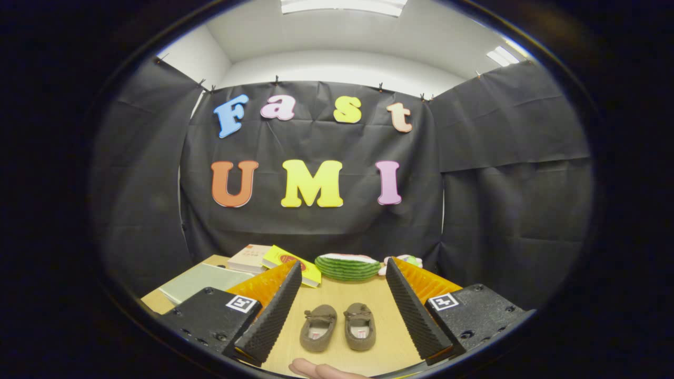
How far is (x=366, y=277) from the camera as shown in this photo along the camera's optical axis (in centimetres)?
61.9

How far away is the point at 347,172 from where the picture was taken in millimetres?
993

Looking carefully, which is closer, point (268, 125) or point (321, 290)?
point (321, 290)

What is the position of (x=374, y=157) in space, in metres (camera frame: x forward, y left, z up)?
(1.031, -0.205, 0.243)

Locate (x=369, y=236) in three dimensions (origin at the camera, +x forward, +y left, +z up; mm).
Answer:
(961, -162, -305)

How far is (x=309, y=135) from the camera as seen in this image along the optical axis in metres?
0.99

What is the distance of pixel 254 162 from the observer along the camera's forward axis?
0.90 metres

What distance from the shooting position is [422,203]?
102.7 cm

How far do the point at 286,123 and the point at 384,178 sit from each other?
29.06 inches

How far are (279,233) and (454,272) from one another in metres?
1.15

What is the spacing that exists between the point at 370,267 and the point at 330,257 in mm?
179

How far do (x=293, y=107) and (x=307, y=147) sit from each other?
14.92 inches

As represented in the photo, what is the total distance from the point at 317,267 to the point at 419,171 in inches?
35.93

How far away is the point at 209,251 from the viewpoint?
0.79 m

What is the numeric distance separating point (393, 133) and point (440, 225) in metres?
0.80

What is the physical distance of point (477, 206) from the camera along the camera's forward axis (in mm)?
751

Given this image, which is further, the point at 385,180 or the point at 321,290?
the point at 385,180

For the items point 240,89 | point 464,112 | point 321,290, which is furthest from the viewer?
point 240,89

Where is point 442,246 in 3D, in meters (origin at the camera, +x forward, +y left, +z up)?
(0.991, -0.711, -0.445)

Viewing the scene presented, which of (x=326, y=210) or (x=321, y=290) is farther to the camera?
(x=326, y=210)

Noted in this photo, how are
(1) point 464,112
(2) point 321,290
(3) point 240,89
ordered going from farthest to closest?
(3) point 240,89, (1) point 464,112, (2) point 321,290

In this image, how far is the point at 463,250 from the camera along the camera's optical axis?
79.2 centimetres

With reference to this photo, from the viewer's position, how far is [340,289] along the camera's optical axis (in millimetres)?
598
